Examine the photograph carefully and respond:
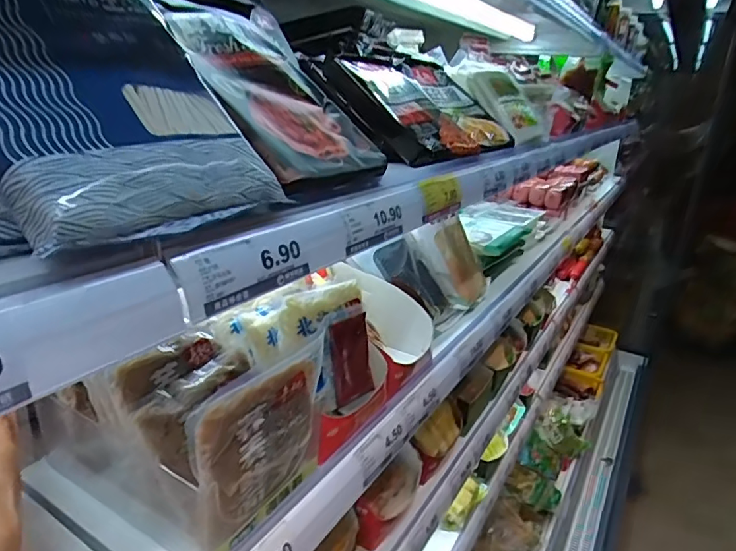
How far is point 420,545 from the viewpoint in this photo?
0.711 m

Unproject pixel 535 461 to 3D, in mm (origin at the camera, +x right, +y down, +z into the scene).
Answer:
(508, 565, 1554)

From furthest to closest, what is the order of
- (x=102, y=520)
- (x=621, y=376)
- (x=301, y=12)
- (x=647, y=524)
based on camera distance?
(x=621, y=376)
(x=647, y=524)
(x=301, y=12)
(x=102, y=520)

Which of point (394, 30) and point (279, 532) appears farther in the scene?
point (394, 30)

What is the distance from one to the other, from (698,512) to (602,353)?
678 mm

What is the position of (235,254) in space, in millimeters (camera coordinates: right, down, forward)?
(-76, -12, 295)

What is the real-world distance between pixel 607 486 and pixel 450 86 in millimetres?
1667

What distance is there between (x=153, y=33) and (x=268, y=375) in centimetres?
22.7

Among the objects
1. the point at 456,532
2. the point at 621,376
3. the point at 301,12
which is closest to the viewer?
the point at 301,12

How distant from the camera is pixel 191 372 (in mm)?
407

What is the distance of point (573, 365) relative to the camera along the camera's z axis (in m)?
2.117

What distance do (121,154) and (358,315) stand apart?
316mm

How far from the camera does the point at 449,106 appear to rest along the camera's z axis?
74.3 centimetres

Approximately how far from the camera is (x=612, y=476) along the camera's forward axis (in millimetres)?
1875

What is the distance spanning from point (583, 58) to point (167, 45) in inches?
48.20

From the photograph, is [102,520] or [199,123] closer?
[199,123]

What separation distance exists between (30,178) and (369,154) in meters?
0.267

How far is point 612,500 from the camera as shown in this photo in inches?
73.24

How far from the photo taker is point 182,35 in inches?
14.97

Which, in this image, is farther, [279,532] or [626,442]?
[626,442]

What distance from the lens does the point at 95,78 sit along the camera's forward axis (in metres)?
0.255

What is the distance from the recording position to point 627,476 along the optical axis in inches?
78.30

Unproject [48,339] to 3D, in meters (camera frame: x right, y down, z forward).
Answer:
(-0.130, 0.026, 0.209)
